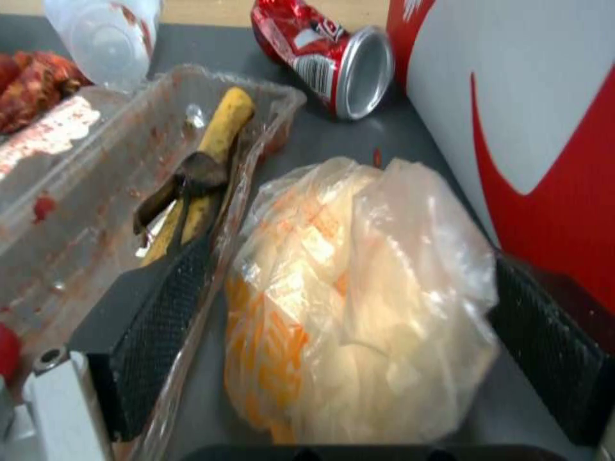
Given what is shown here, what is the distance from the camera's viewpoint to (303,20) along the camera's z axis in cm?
27.4

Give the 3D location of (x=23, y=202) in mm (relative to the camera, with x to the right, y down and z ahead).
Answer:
(-127, -9, 137)

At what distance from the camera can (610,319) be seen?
0.076m

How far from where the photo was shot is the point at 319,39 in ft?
0.827

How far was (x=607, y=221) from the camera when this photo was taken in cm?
9.3

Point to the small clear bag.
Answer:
(359,301)

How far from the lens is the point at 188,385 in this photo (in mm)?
118

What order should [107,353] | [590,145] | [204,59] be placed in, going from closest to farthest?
1. [107,353]
2. [590,145]
3. [204,59]

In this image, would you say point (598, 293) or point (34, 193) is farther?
point (34, 193)

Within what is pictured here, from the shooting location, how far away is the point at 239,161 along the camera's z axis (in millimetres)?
161

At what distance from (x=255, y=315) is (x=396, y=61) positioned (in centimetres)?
21.9

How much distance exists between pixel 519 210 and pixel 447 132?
2.61 inches

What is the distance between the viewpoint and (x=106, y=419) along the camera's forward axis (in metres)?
0.072

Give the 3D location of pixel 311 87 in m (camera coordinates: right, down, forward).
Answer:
(0.002, -0.077, 0.222)

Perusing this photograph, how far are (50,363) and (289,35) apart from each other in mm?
231

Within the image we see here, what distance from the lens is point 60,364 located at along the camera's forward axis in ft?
0.220

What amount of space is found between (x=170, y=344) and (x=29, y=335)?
8.4 cm

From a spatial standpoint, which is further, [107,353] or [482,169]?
[482,169]
